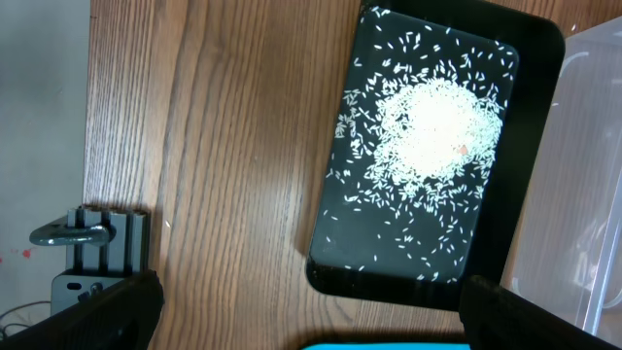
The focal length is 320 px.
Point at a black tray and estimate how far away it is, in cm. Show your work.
Position in the image: (365, 265)
Opposite edges: (335, 132), (530, 174)
Span in pixels = sqrt((530 - 335)^2 + (174 - 132)^2) = 199 px
True span ≈ 18.4 cm
Distance = focal length * true span / span in pixels = 320 * 18.4 / 199 = 29.6 cm
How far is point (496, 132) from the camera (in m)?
0.315
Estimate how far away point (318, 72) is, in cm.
28.8
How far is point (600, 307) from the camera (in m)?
0.362
